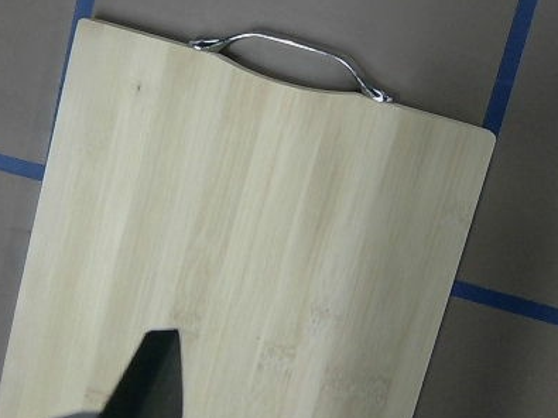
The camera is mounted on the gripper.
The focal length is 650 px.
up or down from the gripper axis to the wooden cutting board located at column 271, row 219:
Down.
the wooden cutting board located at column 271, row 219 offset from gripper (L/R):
44 mm to the left.
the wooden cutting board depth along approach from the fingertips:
207 mm.
